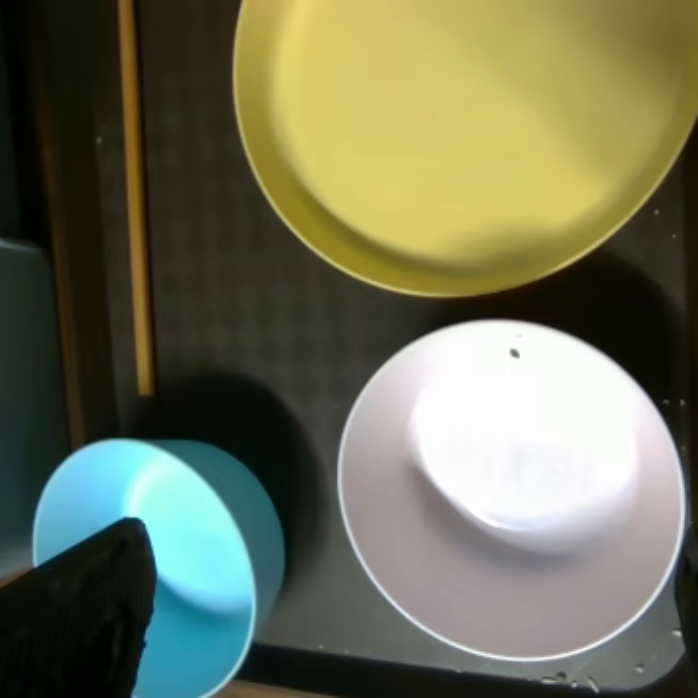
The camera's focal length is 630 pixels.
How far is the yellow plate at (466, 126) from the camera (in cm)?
24.9
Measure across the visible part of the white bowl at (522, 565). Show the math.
Physical size ≈ 12.0 cm
Edges: (385, 364), (637, 617)
Size in pixels = √((637 − 385)² + (617 − 364)²) = 357 px
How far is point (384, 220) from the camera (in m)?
0.268
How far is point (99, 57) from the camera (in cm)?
30.9
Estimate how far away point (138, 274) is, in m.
0.310
